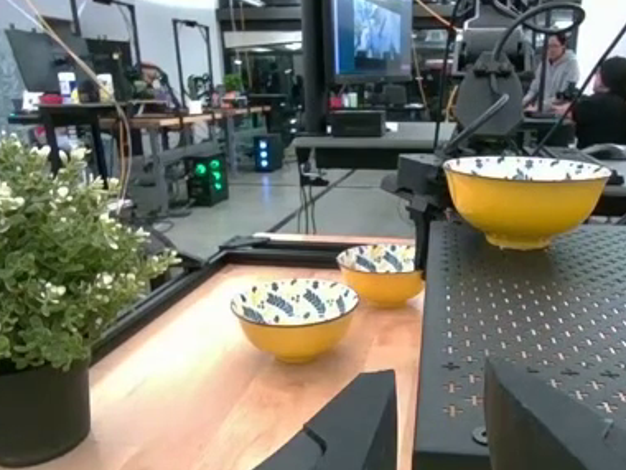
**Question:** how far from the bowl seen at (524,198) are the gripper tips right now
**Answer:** 29.2cm

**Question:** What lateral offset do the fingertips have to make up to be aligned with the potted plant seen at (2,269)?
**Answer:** 22.0cm left

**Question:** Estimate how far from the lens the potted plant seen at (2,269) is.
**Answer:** 28.9cm

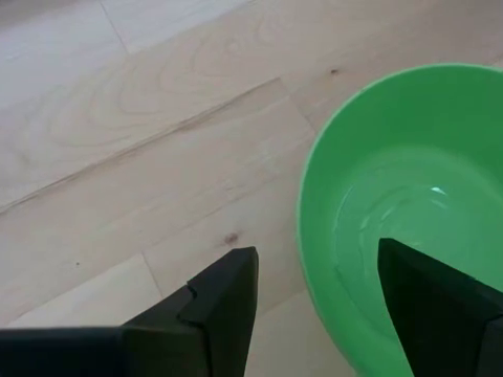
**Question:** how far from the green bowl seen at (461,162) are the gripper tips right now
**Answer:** 9.8cm

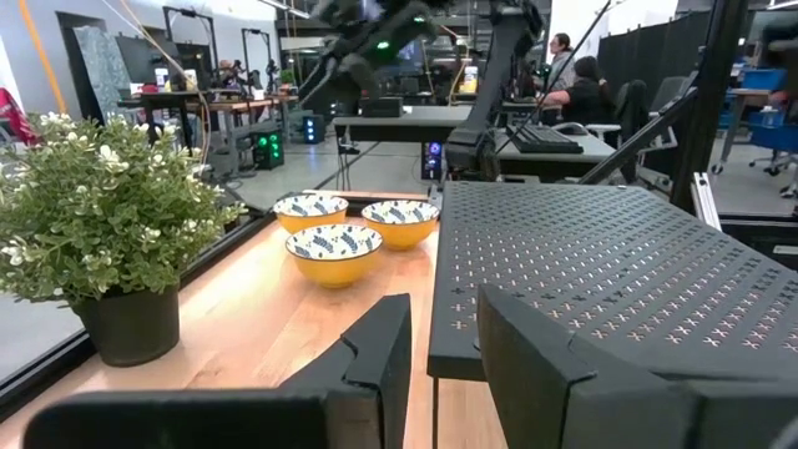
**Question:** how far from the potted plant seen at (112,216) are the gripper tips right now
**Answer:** 28.8cm

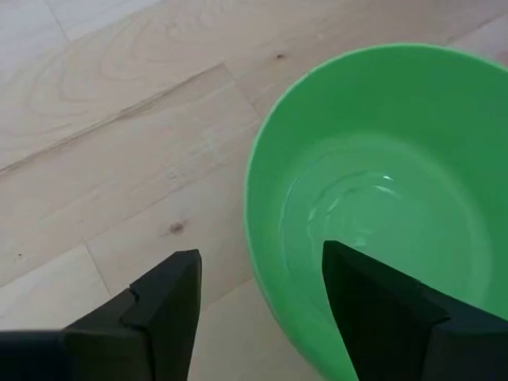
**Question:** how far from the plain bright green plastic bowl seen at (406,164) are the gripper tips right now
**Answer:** 9.2cm

